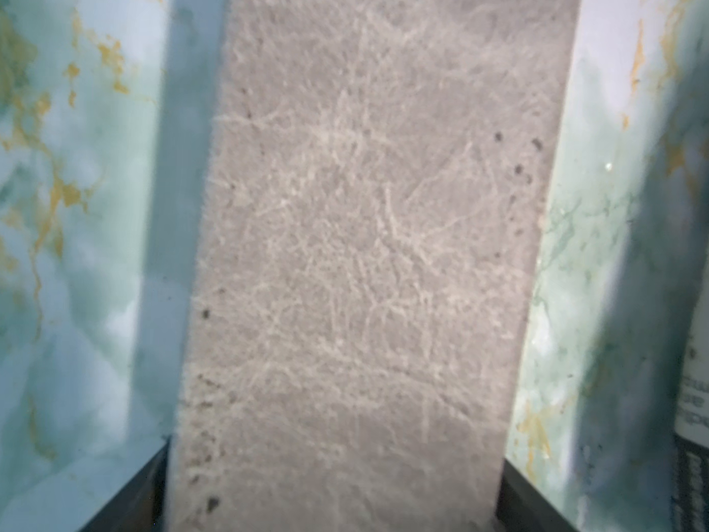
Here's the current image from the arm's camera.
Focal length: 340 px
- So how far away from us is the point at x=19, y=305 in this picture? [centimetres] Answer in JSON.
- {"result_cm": 8.3}
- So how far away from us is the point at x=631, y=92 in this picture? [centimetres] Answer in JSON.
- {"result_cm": 10.7}
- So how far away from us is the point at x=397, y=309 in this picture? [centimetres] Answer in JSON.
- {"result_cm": 6.5}
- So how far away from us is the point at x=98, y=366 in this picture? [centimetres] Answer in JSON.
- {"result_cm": 8.8}
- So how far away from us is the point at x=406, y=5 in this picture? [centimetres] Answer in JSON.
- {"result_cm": 6.2}
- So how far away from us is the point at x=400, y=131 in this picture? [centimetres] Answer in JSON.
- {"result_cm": 6.2}
